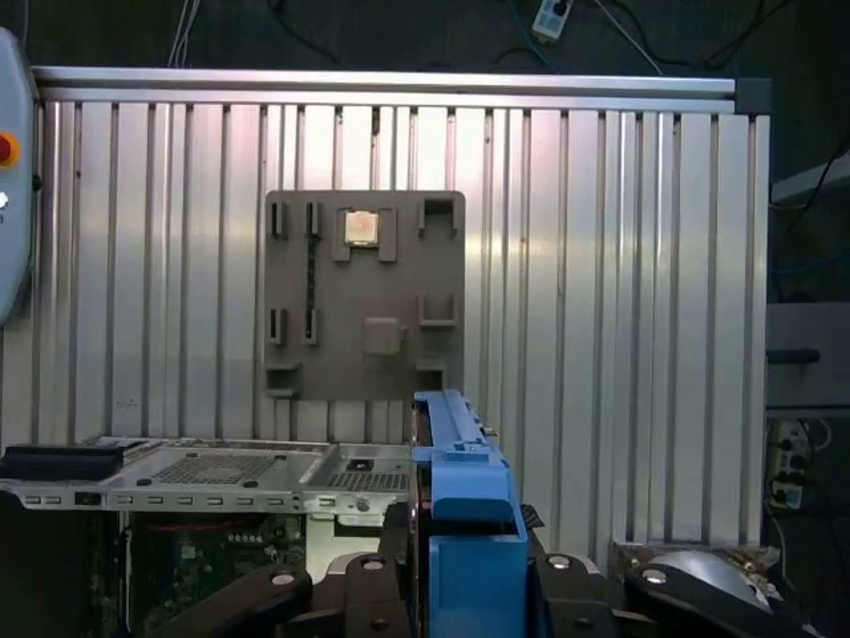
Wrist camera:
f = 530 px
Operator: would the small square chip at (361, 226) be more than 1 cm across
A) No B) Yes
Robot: B
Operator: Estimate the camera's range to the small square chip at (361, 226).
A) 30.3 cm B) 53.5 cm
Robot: B
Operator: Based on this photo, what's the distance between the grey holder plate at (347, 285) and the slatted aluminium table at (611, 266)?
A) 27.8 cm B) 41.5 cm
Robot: A
